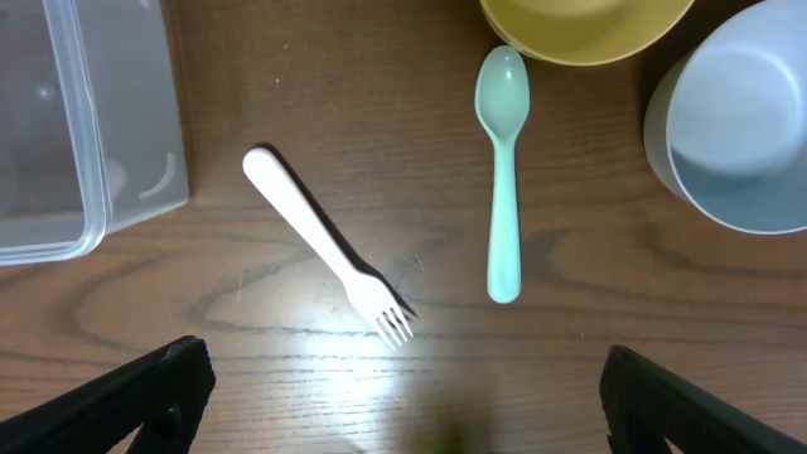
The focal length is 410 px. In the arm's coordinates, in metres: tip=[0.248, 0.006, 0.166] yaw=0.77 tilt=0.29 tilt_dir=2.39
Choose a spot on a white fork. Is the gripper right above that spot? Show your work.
White fork: pixel (327, 242)
Spot straight below the gripper: (405, 239)
Error right in the picture: about -0.052 m
Error up in the picture: about -0.002 m
Picture right, in the arm's axes = (cos(yaw), sin(yaw)) = (cos(0.77), sin(0.77)) = (0.718, 0.696)
Picture up, in the arm's axes = (-sin(yaw), cos(yaw)) = (-0.696, 0.718)
Move = error right * picture right + error up * picture up = -0.052 * (0.718, 0.696) + (-0.002) * (-0.696, 0.718) = (-0.036, -0.038) m
New position = tip + move = (0.248, 0.006) + (-0.036, -0.038) = (0.212, -0.032) m
Distance to move = sqrt((-0.036)^2 + (-0.038)^2) = 0.052 m
Lined up (within 0.02 m)? 0.052 >= 0.02, so no
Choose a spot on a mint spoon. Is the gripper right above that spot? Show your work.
Mint spoon: pixel (501, 164)
Spot straight below the gripper: (405, 239)
Error right in the picture: about 0.059 m
Error up in the picture: about 0.049 m
Picture right, in the arm's axes = (cos(yaw), sin(yaw)) = (cos(0.77), sin(0.77)) = (0.718, 0.696)
Picture up, in the arm's axes = (-sin(yaw), cos(yaw)) = (-0.696, 0.718)
Move = error right * picture right + error up * picture up = 0.059 * (0.718, 0.696) + 0.049 * (-0.696, 0.718) = (0.008, 0.076) m
New position = tip + move = (0.248, 0.006) + (0.008, 0.076) = (0.256, 0.082) m
Distance to move = sqrt(0.008^2 + 0.076^2) = 0.076 m
Lined up (within 0.02 m)? 0.076 >= 0.02, so no
